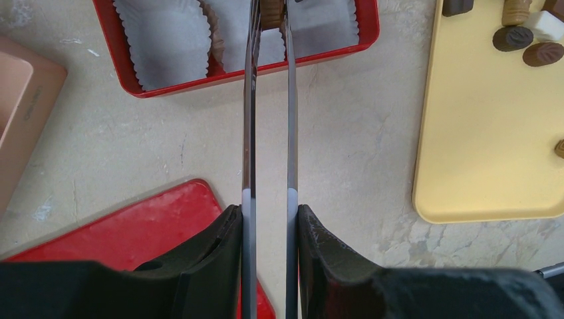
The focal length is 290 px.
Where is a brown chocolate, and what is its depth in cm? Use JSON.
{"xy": [543, 53], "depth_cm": 29.3}
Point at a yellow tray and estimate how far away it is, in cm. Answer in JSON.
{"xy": [490, 169], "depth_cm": 33.4}
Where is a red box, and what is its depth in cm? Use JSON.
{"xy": [189, 86], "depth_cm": 21.5}
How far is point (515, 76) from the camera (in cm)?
31.0
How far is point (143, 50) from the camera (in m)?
0.246
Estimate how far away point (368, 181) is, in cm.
31.7
